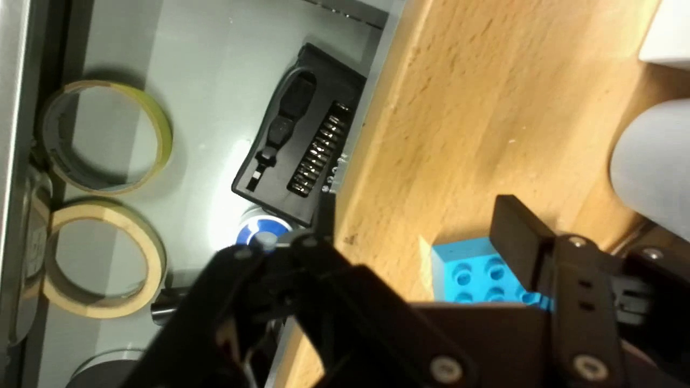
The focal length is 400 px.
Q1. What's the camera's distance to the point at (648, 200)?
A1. 7.1in

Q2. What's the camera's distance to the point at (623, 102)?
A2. 7.5in

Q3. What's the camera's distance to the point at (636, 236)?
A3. 8.5in

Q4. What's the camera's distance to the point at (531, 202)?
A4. 7.9in

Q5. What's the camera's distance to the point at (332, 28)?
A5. 12.0in

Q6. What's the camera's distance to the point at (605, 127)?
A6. 7.6in

